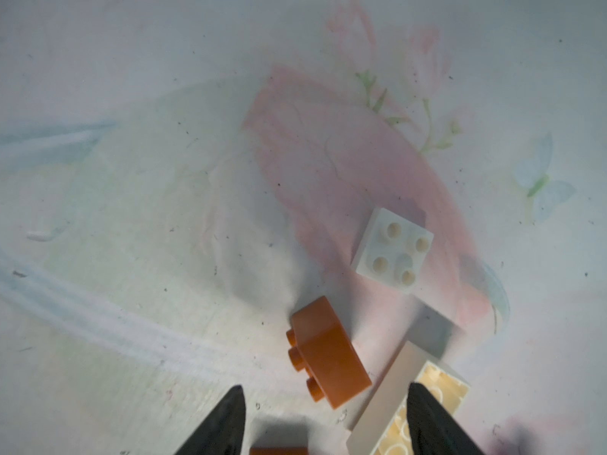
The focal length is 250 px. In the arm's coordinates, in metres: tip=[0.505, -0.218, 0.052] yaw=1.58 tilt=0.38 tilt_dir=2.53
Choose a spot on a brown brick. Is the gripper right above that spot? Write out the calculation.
Brown brick: at (326, 355)
Going straight down, the gripper lands at: (317, 379)
Offset right in the picture ≈ 0.003 m
Offset up in the picture ≈ 0.010 m
Picture right, in the arm's axes = (cos(yaw), sin(yaw)) = (cos(1.58), sin(1.58)) = (-0.009, 1.000)
Picture up, in the arm's axes = (-sin(yaw), cos(yaw)) = (-1.000, -0.009)
Move = offset right × picture right + offset up × picture up = 0.003 × (-0.009, 1.000) + 0.010 × (-1.000, -0.009) = (-0.010, 0.003) m
Goal = tip + move = (0.505, -0.218) + (-0.010, 0.003) = (0.495, -0.215) m
Length of the move = √((-0.010)² + 0.003²) = 0.010 m
Lined up (within 0.02 m)? 0.010 < 0.02, so yes
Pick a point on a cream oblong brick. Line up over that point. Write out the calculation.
Cream oblong brick: at (390, 391)
Going straight down, the gripper lands at: (317, 379)
Offset right in the picture ≈ 0.041 m
Offset up in the picture ≈ -0.023 m
Picture right, in the arm's axes = (cos(yaw), sin(yaw)) = (cos(1.58), sin(1.58)) = (-0.009, 1.000)
Picture up, in the arm's axes = (-sin(yaw), cos(yaw)) = (-1.000, -0.009)
Move = offset right × picture right + offset up × picture up = 0.041 × (-0.009, 1.000) + (-0.023) × (-1.000, -0.009) = (0.023, 0.041) m
Goal = tip + move = (0.505, -0.218) + (0.023, 0.041) = (0.528, -0.177) m
Length of the move = √(0.023² + 0.041²) = 0.047 m
Lined up before the move (within 0.02 m)? 0.047 ≥ 0.02, so no
